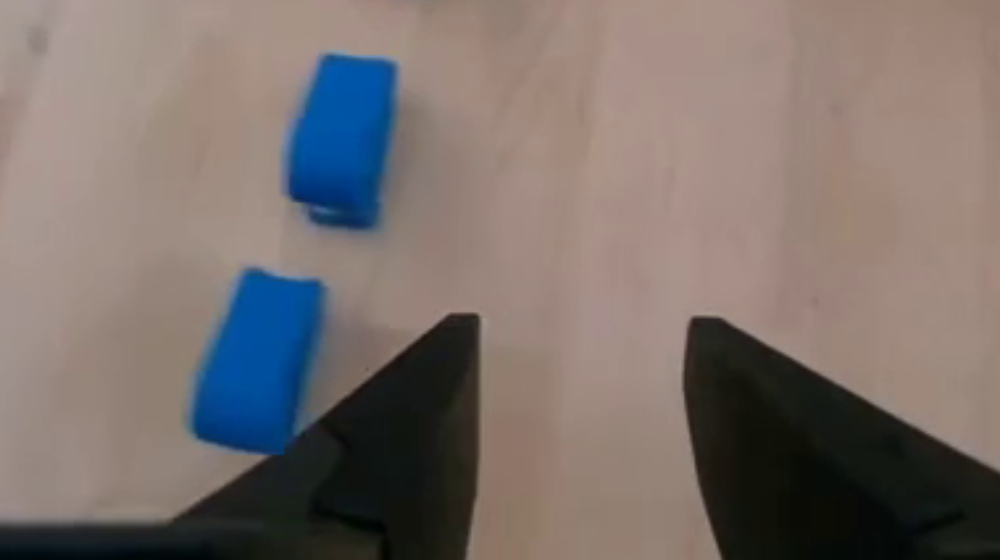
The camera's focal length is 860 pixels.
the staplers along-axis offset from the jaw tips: 58 mm.
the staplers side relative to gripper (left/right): Left.
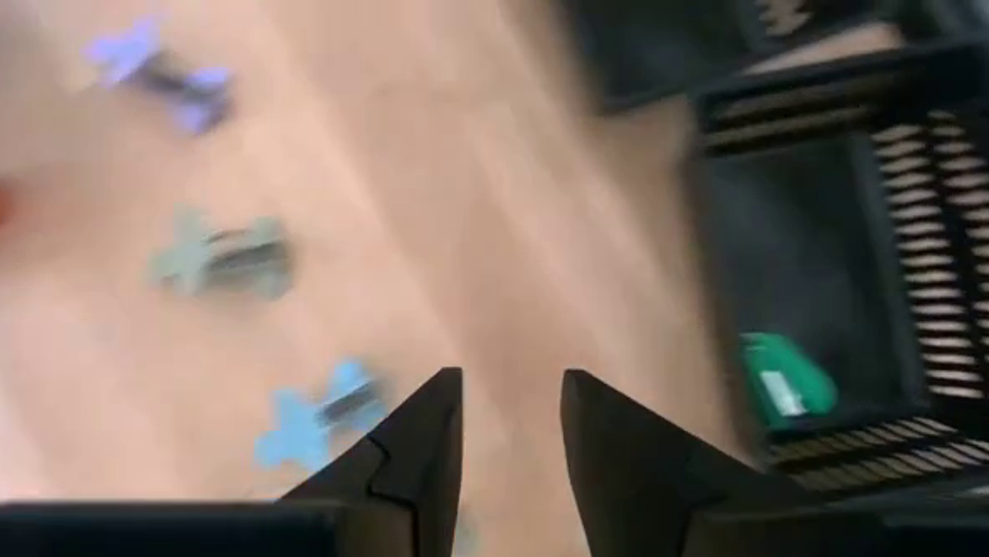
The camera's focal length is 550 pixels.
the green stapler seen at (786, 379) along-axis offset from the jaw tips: 107 mm.
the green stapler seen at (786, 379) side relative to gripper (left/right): Right.
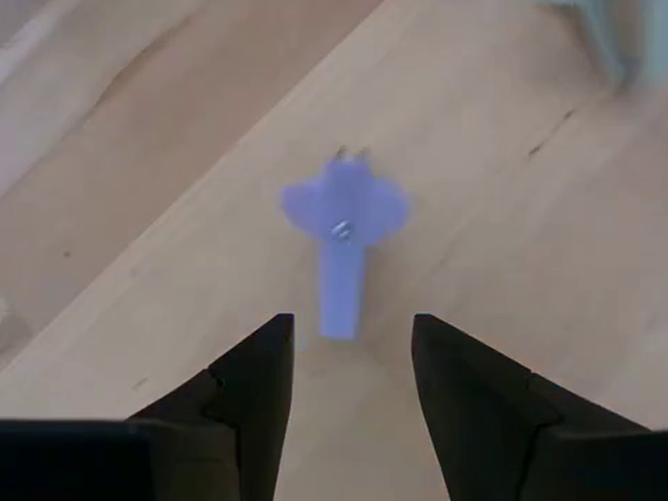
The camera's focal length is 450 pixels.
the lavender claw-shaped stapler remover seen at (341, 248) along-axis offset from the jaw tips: 39 mm.
